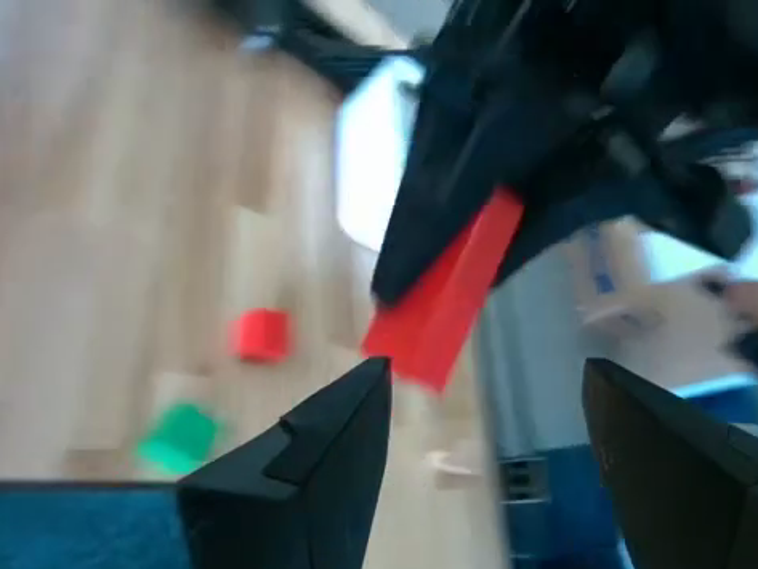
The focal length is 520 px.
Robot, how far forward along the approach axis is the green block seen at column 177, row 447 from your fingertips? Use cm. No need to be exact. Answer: 15cm.
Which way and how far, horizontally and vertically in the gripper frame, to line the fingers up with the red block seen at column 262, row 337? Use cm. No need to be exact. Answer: Left 14cm, down 10cm.
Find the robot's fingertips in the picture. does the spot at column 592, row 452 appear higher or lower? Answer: Lower.
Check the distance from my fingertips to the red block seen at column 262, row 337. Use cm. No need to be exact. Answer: 29cm.
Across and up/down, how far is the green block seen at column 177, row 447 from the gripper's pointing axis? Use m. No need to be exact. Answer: Left 0.17m, down 0.13m.
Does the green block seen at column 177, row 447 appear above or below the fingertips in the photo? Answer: Below.
